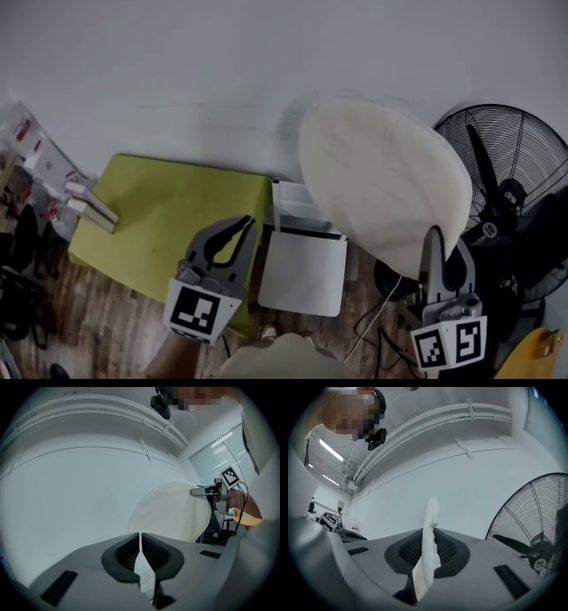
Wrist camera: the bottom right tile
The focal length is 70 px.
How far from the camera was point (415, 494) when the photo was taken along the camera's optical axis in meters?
0.78

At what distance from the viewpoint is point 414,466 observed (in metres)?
1.02

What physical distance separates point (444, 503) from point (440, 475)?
0.35 metres

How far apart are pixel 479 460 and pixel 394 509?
1.25 meters

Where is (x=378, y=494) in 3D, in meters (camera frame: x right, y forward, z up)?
(-1.088, 1.218, 0.065)

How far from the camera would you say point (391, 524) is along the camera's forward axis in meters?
0.76

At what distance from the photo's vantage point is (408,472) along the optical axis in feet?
3.37

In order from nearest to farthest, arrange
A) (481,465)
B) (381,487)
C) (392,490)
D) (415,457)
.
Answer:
1. (481,465)
2. (392,490)
3. (415,457)
4. (381,487)

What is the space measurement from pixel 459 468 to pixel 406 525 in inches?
34.01

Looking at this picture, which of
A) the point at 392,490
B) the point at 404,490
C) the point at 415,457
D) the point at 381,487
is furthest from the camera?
the point at 381,487

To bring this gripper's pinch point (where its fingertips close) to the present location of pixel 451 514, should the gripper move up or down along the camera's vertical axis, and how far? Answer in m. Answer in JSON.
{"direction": "down", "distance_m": 0.090}

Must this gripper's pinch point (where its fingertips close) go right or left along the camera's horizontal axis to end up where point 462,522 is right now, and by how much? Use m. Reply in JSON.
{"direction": "right", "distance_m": 0.276}

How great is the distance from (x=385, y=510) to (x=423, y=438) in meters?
1.97

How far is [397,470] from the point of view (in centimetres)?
125.9

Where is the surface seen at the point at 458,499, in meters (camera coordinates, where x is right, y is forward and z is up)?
(0.268, 0.563, -0.012)

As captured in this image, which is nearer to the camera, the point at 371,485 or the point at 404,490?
the point at 404,490

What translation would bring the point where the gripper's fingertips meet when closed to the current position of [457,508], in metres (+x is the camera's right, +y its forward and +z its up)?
(0.256, 0.430, -0.041)

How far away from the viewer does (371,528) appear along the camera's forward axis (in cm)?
91.7

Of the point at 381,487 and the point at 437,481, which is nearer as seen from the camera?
the point at 437,481

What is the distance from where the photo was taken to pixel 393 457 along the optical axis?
176.6 cm

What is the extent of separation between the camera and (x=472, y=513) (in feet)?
1.55

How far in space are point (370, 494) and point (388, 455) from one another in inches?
51.33

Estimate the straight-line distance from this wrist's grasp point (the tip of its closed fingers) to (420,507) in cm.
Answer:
58.4

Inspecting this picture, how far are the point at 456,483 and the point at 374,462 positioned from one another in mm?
1979

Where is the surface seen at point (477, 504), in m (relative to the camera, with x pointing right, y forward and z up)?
(0.404, 0.480, -0.063)

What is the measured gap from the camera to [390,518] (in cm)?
80.5

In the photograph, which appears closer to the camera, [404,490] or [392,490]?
[404,490]
